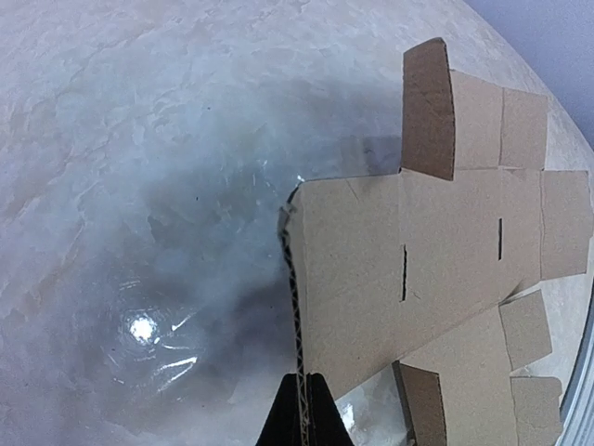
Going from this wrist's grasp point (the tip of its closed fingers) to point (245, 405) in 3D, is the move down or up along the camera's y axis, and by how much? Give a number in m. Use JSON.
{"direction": "down", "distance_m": 0.042}

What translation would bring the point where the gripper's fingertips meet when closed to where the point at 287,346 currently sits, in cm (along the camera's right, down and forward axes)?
(-0.7, 1.3, 7.0)

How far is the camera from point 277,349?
16.2 cm

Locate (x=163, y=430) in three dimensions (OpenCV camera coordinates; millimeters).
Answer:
(-67, 103, 132)

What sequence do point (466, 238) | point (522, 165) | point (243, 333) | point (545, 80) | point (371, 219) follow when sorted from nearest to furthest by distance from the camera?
point (371, 219) → point (243, 333) → point (466, 238) → point (522, 165) → point (545, 80)

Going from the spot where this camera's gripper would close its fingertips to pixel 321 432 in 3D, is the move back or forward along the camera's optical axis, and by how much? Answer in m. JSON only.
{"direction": "back", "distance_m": 0.032}

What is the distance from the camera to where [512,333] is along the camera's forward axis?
0.21 meters

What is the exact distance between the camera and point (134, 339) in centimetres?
14.3

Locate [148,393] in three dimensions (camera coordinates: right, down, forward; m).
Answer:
(-0.074, 0.084, 0.136)

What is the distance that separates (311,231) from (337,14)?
24.9cm

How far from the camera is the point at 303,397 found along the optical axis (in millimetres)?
83

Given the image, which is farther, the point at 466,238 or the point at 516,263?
the point at 516,263

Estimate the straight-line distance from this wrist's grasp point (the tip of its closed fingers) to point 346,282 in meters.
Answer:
0.05

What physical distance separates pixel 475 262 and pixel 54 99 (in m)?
0.30

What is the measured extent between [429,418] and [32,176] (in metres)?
0.27

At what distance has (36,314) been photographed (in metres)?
0.13

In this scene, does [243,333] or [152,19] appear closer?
[243,333]

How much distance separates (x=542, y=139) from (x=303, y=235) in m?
0.22

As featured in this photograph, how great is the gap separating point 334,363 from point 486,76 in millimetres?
359

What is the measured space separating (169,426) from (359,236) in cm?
13.1

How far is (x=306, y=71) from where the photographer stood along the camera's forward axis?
228 mm

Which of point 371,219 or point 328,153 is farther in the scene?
point 328,153

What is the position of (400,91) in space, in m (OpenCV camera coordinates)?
(0.086, -0.111, 0.251)

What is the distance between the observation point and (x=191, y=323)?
0.15 metres

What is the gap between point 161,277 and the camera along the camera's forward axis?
15.7cm

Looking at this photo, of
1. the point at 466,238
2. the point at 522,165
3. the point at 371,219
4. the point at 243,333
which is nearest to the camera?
the point at 371,219

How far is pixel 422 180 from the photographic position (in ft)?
0.52
